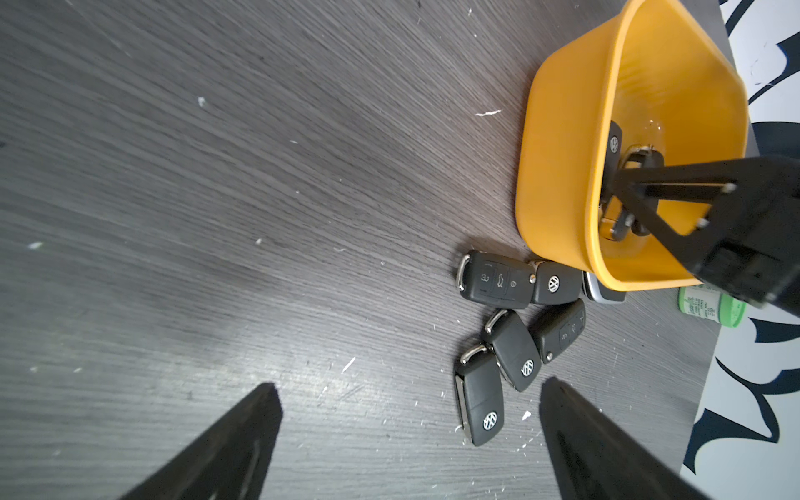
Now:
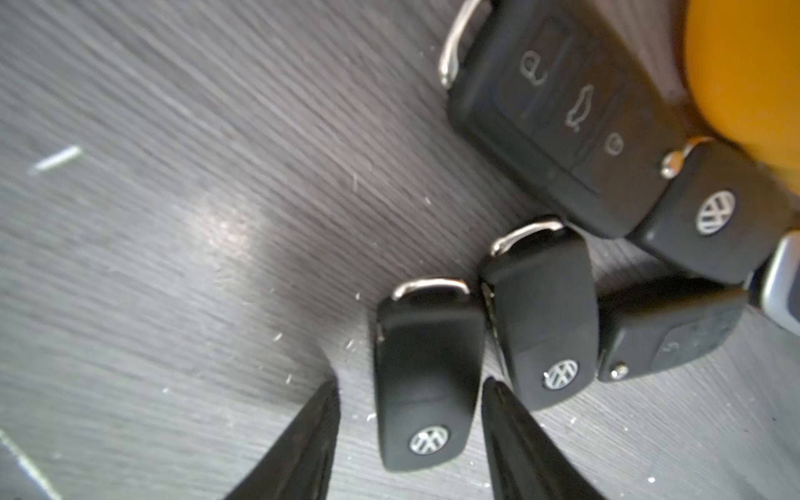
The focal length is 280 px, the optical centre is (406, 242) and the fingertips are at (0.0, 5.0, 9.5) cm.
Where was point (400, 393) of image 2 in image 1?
[473, 403]
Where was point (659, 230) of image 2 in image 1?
[538, 297]
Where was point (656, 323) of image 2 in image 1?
[554, 329]
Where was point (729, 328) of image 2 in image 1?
[583, 317]
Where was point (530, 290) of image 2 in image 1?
[504, 339]
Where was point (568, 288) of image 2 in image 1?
[518, 332]
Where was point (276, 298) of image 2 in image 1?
[414, 385]
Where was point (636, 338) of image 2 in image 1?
[549, 339]
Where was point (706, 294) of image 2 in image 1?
[567, 309]
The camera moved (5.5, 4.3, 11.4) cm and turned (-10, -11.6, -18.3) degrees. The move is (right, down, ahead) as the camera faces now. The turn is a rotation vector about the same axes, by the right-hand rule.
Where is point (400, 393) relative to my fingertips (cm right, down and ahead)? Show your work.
Same point in image 1: (473, 403)
Lens distortion: small
Without the rotation = (473, 403) rotated by (10, 11.6, 18.3) degrees = (481, 371)
Parallax in x = 481 - 400 = 81 px
Pixels from centre = 481 - 406 = 75 px
Depth = (focal length * move right - pixels from centre * move ahead) / parallax = (280 * 5.5 - 75 * 11.4) / 81 = (1540 - 855) / 81 = 685 / 81 = 8.5 cm
Right of the camera ~ -0.2 cm
Down from the camera ~ 4.3 cm
Offset = (right, down, depth) - fingertips = (-0.2, 4.3, 8.5) - (0.0, 5.0, 9.5) = (-0.2, -0.7, -1.0) cm
Would the fingertips close on that exact spot? maybe
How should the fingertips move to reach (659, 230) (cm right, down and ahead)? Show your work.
Same point in image 1: (538, 297)
Lens distortion: small, but non-square pixels can throw off triangulation
Depth ~ 7.8 cm
Right of the camera = (x - centre x) * depth / focal length = (659 - 406) * 7.8 / 280 = 7.0 cm
Down from the camera = (y - centre y) * depth / focal length = (230 - 242) * 7.8 / 280 = -0.3 cm
Offset = (right, down, depth) - fingertips = (7.0, -0.3, 7.8) - (0.0, 5.0, 9.5) = (7.0, -5.3, -1.7) cm
Would the fingertips close on that exact spot? no
